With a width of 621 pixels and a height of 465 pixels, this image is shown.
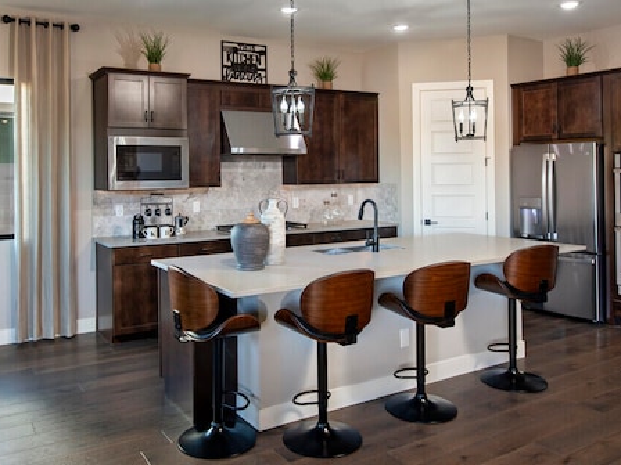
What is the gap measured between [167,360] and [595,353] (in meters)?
3.19

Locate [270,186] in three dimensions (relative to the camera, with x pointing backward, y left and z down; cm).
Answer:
(-649, 42, -49)

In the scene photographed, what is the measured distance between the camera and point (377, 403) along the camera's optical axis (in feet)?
12.2

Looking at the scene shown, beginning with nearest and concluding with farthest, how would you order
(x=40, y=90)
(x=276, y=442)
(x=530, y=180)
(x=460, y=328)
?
(x=276, y=442), (x=460, y=328), (x=40, y=90), (x=530, y=180)

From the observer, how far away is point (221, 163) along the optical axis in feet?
19.9

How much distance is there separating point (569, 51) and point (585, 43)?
1.16 feet

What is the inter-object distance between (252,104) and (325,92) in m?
0.89

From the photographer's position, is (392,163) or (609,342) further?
(392,163)

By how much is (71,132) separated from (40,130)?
0.29 meters

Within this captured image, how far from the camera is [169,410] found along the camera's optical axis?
11.8 ft

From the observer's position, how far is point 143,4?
5.07 metres

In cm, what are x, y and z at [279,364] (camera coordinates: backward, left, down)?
(-340, 17, 73)

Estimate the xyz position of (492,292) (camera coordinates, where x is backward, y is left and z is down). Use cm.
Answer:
(-399, -117, 39)

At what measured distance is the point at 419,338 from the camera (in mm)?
3541

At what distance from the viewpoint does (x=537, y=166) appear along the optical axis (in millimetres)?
6023

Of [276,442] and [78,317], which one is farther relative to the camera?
[78,317]

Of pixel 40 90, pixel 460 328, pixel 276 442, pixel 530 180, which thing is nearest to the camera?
pixel 276 442

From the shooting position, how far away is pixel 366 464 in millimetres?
2930

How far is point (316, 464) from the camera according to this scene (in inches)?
116

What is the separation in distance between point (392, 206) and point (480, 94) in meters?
1.50

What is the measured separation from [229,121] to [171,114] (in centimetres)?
60

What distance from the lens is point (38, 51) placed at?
5.11 metres

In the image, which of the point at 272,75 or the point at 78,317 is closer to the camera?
the point at 78,317
